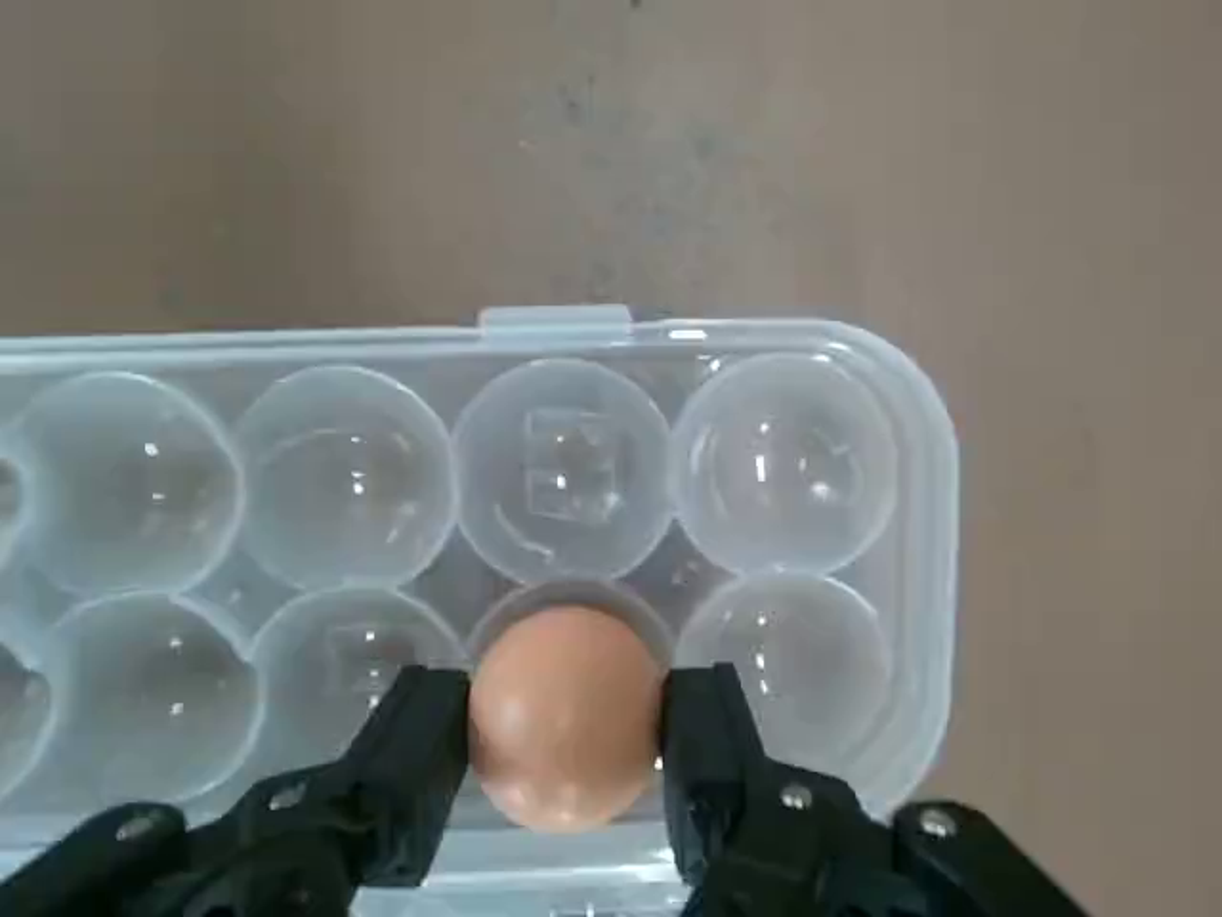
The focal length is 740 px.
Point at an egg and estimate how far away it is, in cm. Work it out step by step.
Pixel: (566, 692)
Endpoints: (557, 829), (571, 606)
Span in pixels = sqrt((571 - 557)^2 + (829 - 606)^2) = 223 px
Real span: about 3.8 cm
Distance = focal length * real span / span in pixels = 740 * 3.8 / 223 = 12.6 cm
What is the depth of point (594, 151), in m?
0.179
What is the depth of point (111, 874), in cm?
8.0
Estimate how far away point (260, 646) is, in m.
0.165
